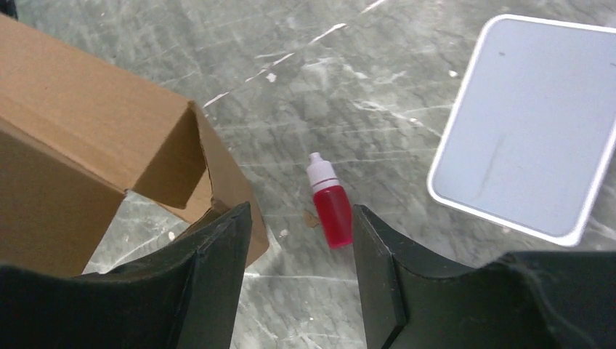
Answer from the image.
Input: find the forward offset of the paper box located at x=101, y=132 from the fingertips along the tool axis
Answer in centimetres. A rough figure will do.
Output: 2 cm.
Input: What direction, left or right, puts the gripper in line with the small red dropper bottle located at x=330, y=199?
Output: Right.
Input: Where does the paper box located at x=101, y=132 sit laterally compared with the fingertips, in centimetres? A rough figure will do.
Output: Left 9 cm.
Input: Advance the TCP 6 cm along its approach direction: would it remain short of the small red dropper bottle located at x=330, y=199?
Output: No.
